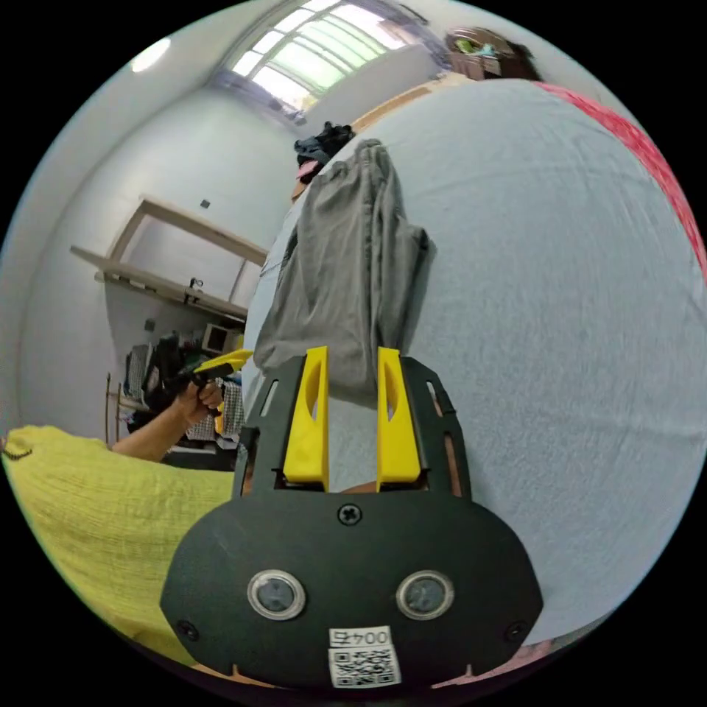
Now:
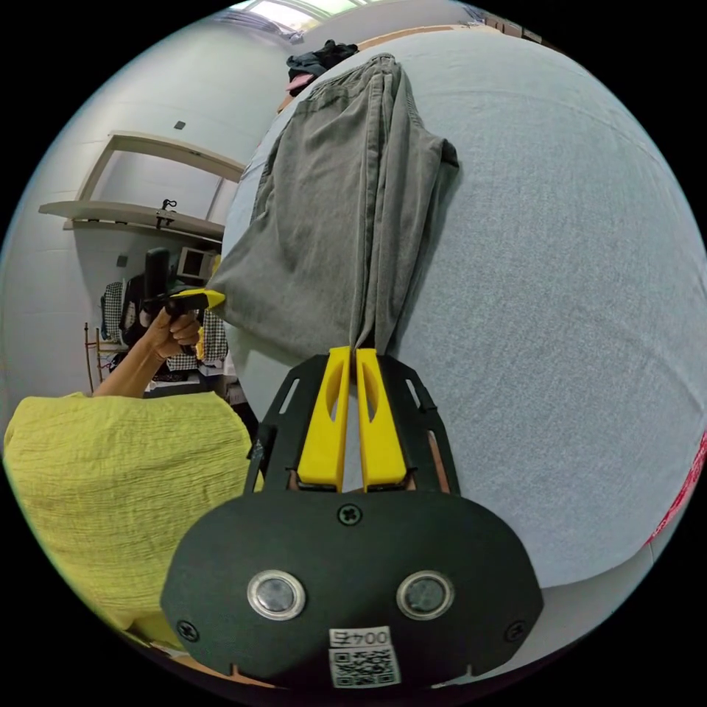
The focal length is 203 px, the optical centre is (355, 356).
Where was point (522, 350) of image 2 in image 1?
[487, 458]
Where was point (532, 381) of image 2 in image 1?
[497, 483]
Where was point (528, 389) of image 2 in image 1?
[494, 489]
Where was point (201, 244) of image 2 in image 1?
[225, 322]
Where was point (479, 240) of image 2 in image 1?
[448, 363]
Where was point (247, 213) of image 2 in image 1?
[265, 314]
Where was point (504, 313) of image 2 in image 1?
[470, 428]
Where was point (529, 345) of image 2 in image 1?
[494, 454]
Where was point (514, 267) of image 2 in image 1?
[479, 386]
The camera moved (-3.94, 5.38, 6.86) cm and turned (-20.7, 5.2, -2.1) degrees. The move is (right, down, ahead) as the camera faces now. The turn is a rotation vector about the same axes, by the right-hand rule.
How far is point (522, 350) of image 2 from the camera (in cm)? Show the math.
In image 1: (487, 458)
Lens distortion: too large to triangulate
Estimated depth ≈ 16.9 cm
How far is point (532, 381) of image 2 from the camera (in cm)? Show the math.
In image 1: (497, 483)
Lens distortion: too large to triangulate
Estimated depth ≈ 16.3 cm
